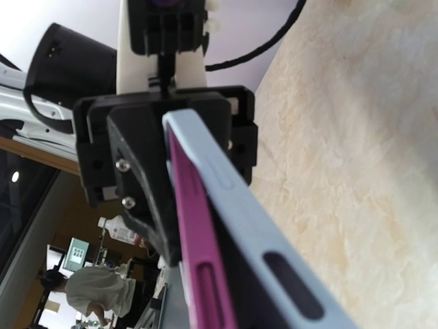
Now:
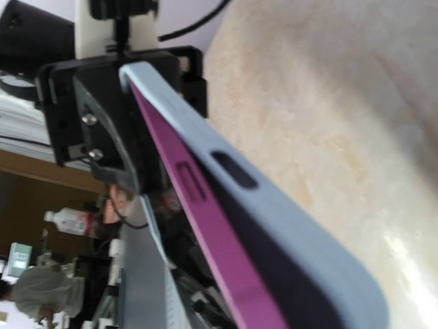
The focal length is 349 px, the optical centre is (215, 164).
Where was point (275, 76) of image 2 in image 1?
[326, 112]
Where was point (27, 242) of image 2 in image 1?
[86, 238]
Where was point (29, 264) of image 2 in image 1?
[84, 260]
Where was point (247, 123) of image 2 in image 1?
[294, 160]
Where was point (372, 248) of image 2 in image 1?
out of view
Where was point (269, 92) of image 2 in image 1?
[318, 130]
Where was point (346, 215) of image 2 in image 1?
[379, 291]
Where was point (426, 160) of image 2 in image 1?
out of view
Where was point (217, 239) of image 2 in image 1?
out of view
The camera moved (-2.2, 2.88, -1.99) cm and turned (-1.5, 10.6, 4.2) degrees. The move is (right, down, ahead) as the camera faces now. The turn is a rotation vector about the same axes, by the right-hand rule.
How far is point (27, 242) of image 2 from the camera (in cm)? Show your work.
In image 1: (86, 238)
Lens distortion: too large to triangulate
Depth: about 461.8 cm
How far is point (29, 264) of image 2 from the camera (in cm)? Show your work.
In image 1: (84, 260)
Lens distortion: too large to triangulate
Depth: about 319.1 cm
